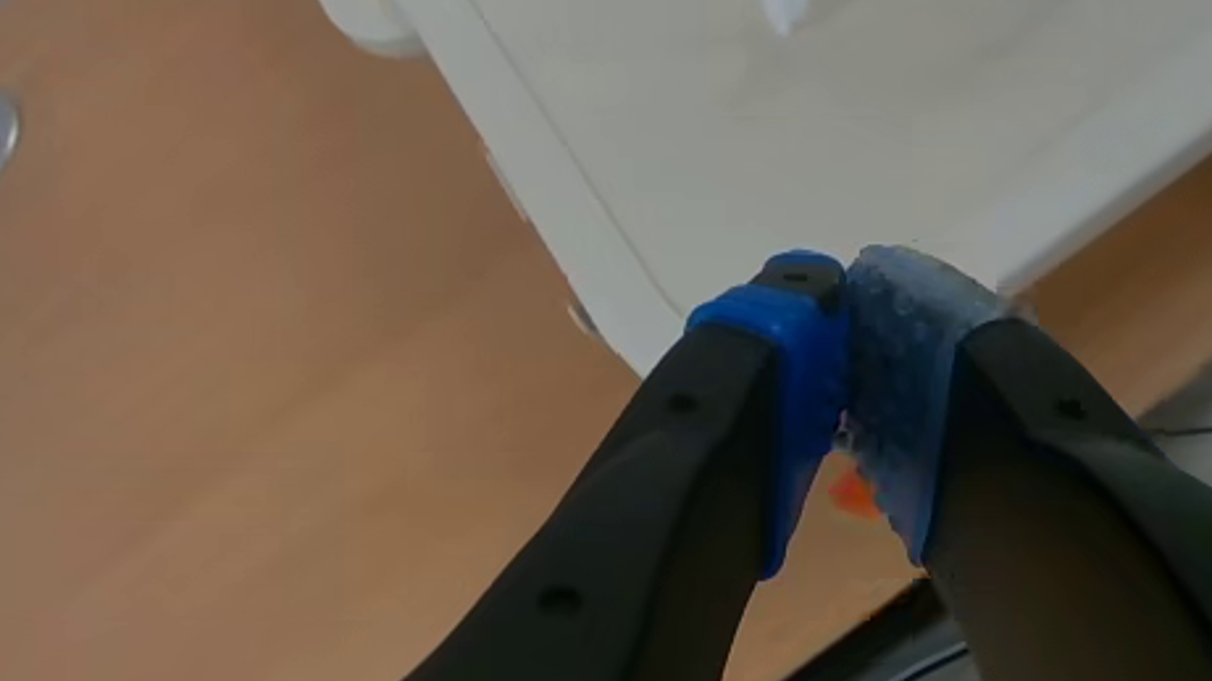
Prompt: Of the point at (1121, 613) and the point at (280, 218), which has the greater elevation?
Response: The point at (1121, 613).

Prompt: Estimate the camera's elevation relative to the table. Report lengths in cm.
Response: Approx. 49.2 cm.

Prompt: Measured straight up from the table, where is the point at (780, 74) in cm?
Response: Approx. 22.4 cm.

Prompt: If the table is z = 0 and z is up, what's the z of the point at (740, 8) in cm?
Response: Approx. 22.5 cm.

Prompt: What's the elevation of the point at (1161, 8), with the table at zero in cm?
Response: Approx. 22.2 cm.

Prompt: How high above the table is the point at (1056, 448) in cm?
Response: Approx. 40.3 cm.

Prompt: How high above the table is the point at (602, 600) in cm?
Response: Approx. 42.5 cm.

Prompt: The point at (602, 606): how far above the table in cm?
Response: Approx. 42.5 cm.

